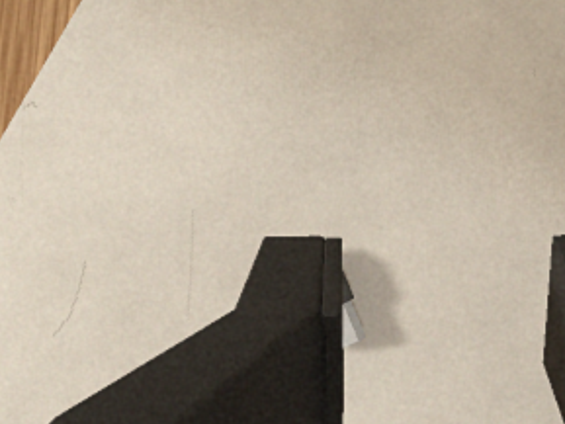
Q: How much is the distance from the point at [454, 327] to the point at [182, 122], in centimeters?
A: 13.0 cm
Q: camera to the point at [251, 186] distance pls
Give it in centimeters.
A: 37.8 cm
Q: What distance separates the point at [454, 327] from the camera, in centimeters?
A: 37.4 cm
Q: What's the distance from my viewpoint to the point at [22, 403], in centimeters?
A: 36.5 cm
Q: Depth reading at the point at [182, 122], in centimeters?
A: 37.9 cm
